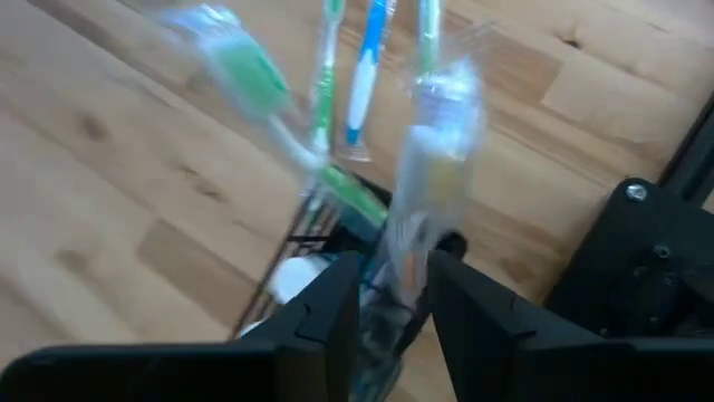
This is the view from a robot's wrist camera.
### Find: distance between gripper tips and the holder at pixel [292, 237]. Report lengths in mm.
Estimated at 169 mm.

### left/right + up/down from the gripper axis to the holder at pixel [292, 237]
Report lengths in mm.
It's 64 mm to the left and 64 mm down.

